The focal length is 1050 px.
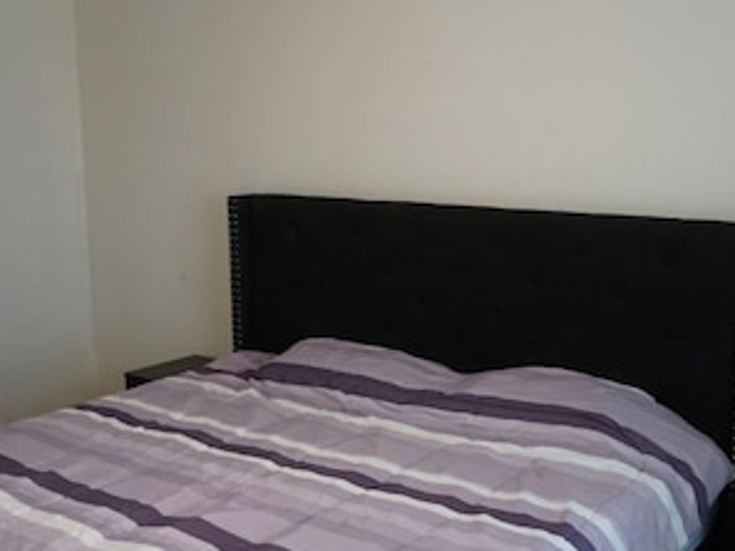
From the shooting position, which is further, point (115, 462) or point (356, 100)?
point (356, 100)

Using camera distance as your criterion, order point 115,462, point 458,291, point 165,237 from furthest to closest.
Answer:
point 165,237, point 458,291, point 115,462

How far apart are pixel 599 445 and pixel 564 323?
0.58 metres

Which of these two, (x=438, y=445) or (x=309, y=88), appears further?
(x=309, y=88)

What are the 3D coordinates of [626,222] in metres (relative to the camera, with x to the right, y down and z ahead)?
(0.77, -0.15, 3.15)

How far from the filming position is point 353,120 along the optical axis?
12.8ft

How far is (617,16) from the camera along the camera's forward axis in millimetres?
3261

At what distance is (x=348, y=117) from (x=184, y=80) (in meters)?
0.86

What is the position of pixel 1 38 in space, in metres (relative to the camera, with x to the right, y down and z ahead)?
(-1.54, -0.99, 4.48)

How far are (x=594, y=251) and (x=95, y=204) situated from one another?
2519 mm

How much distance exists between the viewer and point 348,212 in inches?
149

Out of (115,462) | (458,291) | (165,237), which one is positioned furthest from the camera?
(165,237)

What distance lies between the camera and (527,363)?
11.1 feet

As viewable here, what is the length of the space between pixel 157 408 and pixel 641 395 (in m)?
1.52

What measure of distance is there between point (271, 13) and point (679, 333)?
2.00 m

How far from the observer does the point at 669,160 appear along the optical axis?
321 centimetres

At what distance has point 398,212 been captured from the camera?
365cm

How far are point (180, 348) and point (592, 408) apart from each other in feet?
7.33

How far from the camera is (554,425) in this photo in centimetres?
294

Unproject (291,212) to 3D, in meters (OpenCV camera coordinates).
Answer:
(-0.28, -0.23, 3.94)

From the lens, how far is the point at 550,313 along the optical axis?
331 centimetres

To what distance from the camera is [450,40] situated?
11.9 feet

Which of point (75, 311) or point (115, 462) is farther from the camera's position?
point (75, 311)
